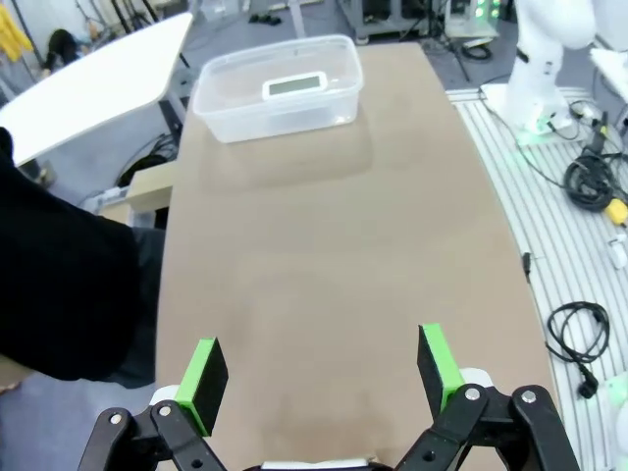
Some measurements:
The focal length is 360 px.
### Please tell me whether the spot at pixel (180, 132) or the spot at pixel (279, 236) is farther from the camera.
The spot at pixel (180, 132)

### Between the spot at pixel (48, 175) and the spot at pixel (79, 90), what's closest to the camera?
The spot at pixel (79, 90)

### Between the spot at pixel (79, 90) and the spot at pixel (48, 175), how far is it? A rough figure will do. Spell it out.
One hundred seventy-three centimetres

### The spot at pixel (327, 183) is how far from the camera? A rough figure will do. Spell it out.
Sixty-three centimetres

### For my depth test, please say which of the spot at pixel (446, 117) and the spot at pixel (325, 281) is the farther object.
The spot at pixel (446, 117)

